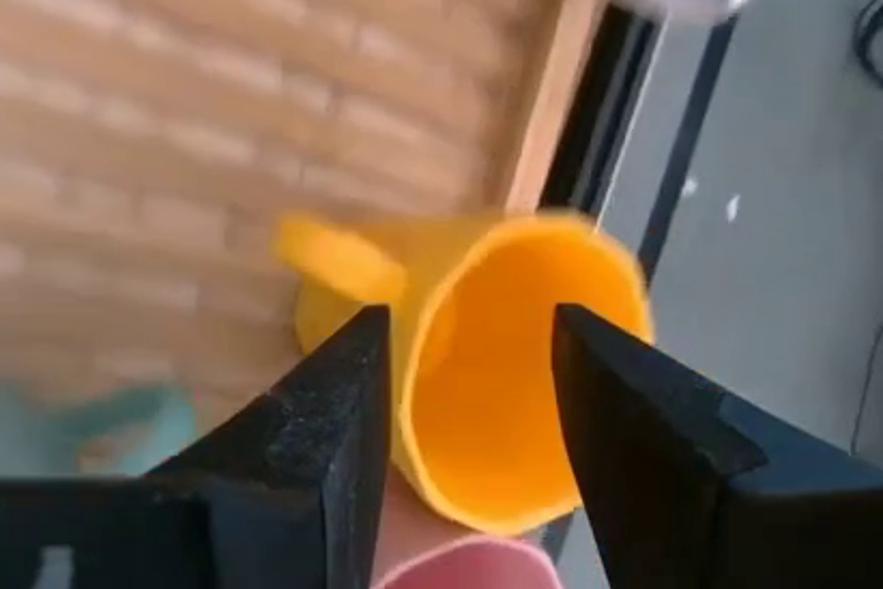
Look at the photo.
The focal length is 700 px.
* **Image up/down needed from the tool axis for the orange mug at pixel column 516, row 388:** down
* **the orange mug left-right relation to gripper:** right
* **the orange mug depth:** 24.2cm
